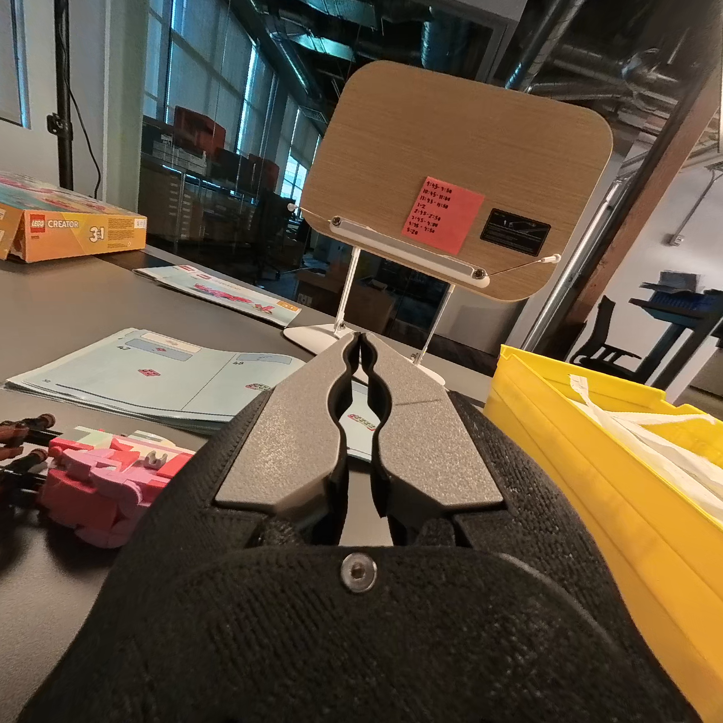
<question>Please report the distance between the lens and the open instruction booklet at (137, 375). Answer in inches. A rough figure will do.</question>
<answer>About 10 inches.</answer>
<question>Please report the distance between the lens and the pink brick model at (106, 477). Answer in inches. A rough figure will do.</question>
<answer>About 5 inches.</answer>
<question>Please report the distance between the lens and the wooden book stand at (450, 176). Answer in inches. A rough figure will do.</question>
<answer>About 15 inches.</answer>
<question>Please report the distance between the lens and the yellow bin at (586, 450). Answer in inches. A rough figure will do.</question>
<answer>About 8 inches.</answer>
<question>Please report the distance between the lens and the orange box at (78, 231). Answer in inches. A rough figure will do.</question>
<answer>About 16 inches.</answer>
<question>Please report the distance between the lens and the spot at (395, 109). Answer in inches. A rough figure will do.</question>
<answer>About 16 inches.</answer>
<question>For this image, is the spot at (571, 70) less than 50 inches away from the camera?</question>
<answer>No.</answer>
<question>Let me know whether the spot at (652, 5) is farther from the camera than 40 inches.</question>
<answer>Yes.</answer>
